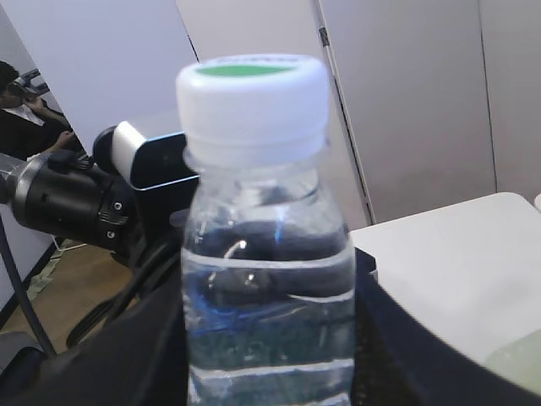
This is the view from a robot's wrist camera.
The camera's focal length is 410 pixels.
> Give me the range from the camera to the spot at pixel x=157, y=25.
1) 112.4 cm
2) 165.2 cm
1
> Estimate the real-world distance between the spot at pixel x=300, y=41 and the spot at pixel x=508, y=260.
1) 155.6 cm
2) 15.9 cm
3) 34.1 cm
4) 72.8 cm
4
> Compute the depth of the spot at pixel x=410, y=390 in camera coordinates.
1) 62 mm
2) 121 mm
1
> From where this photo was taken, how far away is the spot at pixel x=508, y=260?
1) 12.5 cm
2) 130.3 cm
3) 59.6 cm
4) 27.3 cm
3
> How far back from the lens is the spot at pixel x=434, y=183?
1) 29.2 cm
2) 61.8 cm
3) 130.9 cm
3
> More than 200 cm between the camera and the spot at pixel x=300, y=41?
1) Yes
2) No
2
